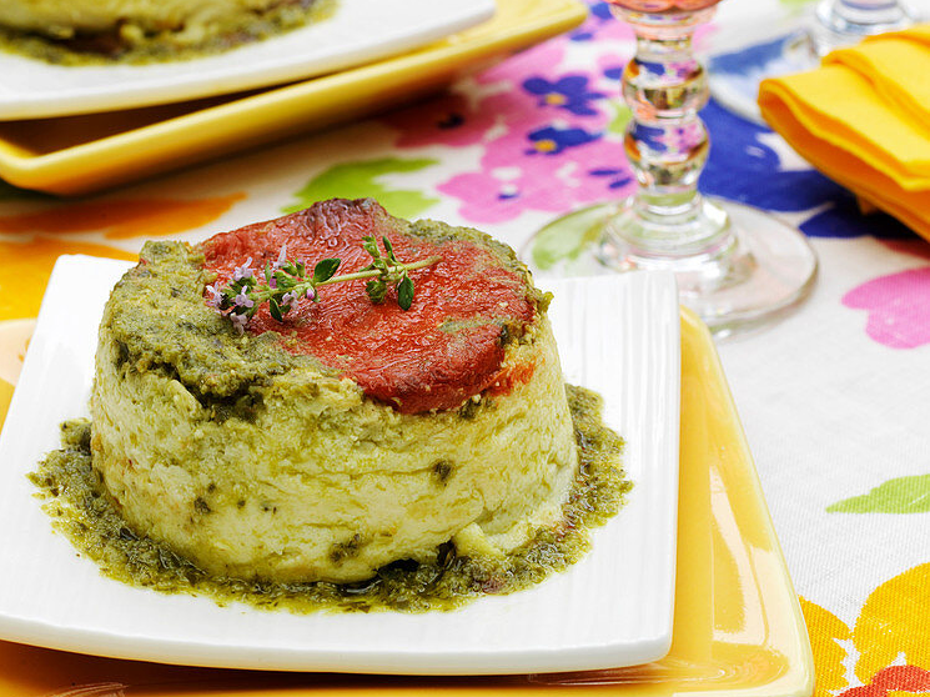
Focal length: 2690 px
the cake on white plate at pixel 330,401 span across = 8.7 cm
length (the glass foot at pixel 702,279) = 6.7 cm
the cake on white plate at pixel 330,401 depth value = 48.1 cm
